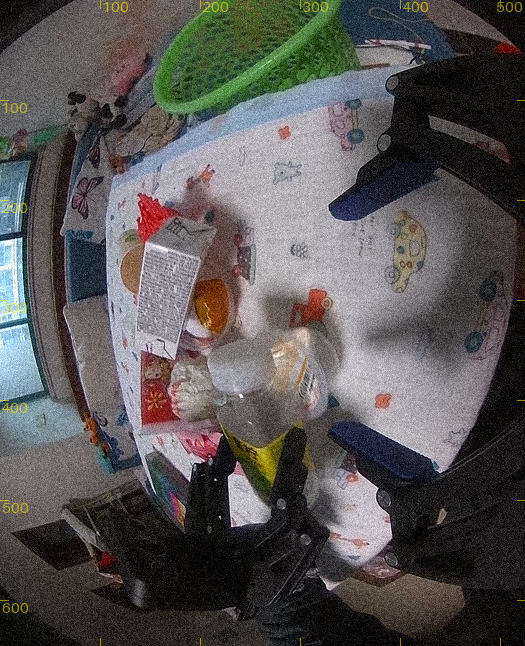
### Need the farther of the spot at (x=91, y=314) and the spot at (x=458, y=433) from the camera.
the spot at (x=91, y=314)

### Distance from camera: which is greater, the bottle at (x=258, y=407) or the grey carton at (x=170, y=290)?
the grey carton

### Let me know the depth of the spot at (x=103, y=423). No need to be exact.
1.14 m

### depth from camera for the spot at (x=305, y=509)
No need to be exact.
0.11 m

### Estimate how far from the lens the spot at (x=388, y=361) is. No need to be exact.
0.15 m

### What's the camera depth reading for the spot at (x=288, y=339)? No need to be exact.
0.15 m

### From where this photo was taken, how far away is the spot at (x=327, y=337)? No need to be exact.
0.18 m

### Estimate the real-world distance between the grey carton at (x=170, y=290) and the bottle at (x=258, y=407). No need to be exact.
0.10 m

